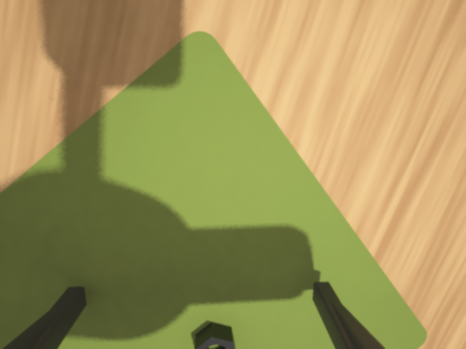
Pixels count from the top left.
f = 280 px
**sideways offset the surface at (101, 39) vs gripper
Round it. Tell me briefly.**
Should be 4 cm to the left.

**For the fingertips, which is closer: the surface at (385, 331) or the nut? Tell me briefly.**
The nut is the nearer one.

**Is the pointing axis of your fingers within 3 cm of the surface at (249, 169)? Reply YES or NO.**
NO

